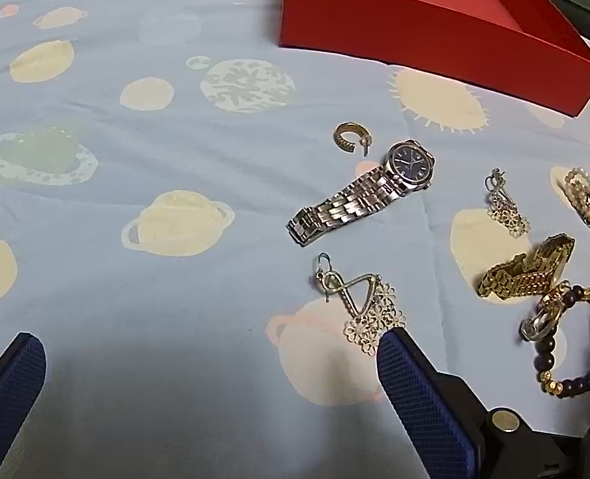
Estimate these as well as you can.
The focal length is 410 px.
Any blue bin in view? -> Nope
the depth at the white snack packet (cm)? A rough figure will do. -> Not in the image
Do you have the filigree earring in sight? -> Yep
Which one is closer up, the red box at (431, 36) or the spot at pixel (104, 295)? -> spot at pixel (104, 295)
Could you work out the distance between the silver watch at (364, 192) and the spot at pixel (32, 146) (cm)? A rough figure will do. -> 16
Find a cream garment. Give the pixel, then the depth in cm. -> Not in this picture
